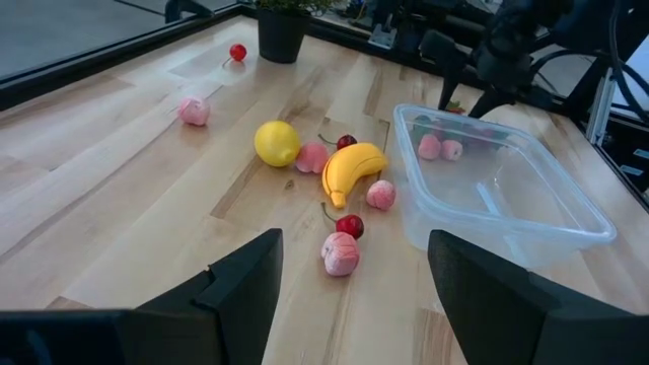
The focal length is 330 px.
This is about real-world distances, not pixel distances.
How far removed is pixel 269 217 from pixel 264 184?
5.1cm

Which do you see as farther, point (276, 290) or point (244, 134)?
point (244, 134)

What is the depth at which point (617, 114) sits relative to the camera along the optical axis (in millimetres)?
838

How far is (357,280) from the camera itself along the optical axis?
0.995ft

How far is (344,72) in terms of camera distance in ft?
2.151

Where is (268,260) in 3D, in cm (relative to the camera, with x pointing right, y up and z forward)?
(-1.5, -1.9, 8.5)

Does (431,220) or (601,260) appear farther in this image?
(601,260)

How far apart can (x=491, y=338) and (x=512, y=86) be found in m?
0.448

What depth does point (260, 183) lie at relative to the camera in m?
0.373

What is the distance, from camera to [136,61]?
51.7cm

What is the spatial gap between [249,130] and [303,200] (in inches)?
5.75

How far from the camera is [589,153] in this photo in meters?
0.621

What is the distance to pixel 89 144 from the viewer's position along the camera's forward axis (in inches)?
14.19

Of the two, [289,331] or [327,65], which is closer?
[289,331]

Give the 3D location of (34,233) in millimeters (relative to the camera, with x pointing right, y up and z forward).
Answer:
(-242, -39, 269)

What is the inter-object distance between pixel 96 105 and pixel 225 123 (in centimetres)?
16.0

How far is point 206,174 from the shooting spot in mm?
364
